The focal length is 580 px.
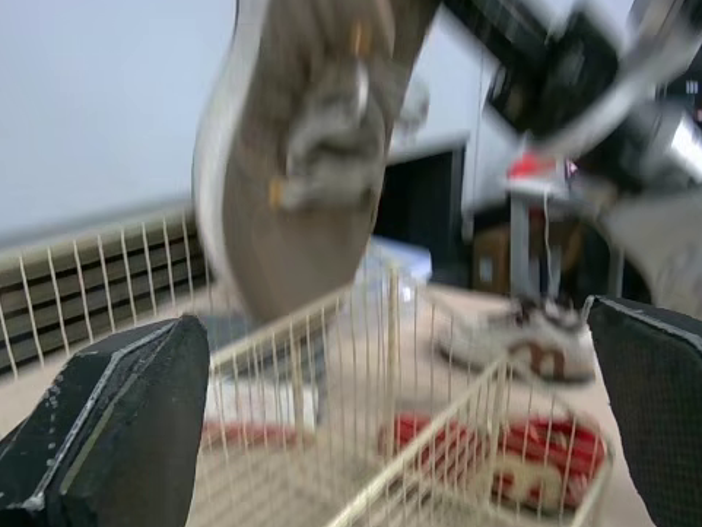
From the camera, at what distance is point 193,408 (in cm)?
8.8

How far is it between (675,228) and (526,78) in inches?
3.64

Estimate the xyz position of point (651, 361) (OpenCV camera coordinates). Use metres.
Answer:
(0.043, 0.014, 0.081)

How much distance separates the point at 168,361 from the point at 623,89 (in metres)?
0.22

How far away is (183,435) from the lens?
0.269 ft

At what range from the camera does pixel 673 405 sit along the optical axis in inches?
2.96

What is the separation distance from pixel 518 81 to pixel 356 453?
0.32m

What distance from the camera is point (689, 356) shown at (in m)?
0.07

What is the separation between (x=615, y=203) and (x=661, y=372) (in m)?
0.20

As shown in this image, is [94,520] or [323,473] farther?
[323,473]

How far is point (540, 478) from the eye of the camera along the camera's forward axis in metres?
0.39

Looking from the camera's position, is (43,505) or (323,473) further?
(323,473)

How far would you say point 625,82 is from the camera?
0.23 m

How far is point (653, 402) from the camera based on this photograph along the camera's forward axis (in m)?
0.08

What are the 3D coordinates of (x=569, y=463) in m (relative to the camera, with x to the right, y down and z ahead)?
(0.146, 0.133, 0.377)

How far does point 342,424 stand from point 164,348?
1.414ft

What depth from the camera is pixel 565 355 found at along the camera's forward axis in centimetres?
54.3

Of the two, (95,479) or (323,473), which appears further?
(323,473)

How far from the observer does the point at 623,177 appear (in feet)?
0.83

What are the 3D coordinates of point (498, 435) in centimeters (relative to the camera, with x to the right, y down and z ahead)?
(9.9, 11.5, 37.9)
